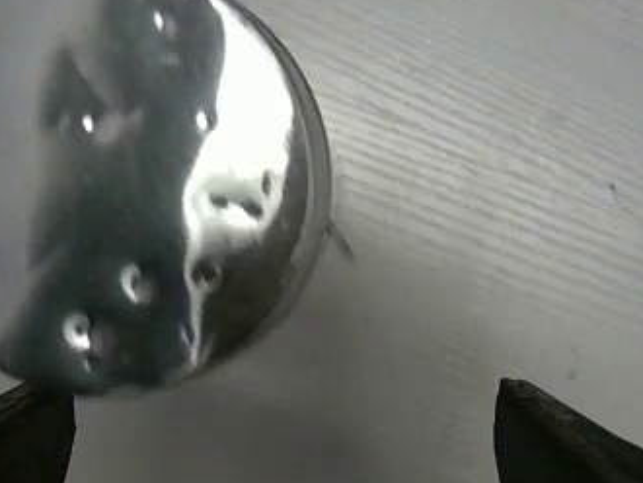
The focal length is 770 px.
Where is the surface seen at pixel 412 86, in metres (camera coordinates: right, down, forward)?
(0.028, -0.047, 0.242)

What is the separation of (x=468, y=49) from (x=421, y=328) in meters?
0.088

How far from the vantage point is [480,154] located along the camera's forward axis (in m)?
0.242

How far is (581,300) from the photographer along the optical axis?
0.797 ft

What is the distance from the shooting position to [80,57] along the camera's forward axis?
0.094 metres

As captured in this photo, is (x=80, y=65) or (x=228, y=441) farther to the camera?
(x=228, y=441)

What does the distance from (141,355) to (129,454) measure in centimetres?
17.0

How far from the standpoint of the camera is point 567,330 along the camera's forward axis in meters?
0.244

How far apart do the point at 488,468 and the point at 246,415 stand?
8.1 centimetres

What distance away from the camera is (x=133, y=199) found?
0.309 feet

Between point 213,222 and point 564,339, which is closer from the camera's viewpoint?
point 213,222

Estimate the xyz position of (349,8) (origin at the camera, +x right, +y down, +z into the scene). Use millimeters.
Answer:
(9, -71, 242)

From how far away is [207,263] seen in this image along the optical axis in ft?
0.312

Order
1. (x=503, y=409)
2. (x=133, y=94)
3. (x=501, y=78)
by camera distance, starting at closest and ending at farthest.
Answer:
(x=133, y=94) < (x=503, y=409) < (x=501, y=78)

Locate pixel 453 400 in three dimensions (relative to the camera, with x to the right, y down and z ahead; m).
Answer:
(0.043, 0.052, 0.246)

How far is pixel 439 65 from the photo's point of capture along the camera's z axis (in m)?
0.242

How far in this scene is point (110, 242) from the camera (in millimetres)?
95

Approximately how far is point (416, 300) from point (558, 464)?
0.452ft

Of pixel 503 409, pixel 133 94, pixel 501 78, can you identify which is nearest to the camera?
pixel 133 94

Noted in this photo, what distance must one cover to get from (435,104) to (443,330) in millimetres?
71

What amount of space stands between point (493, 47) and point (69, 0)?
171 mm

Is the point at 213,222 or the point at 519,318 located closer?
the point at 213,222

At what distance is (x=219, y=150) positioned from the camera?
0.094 meters
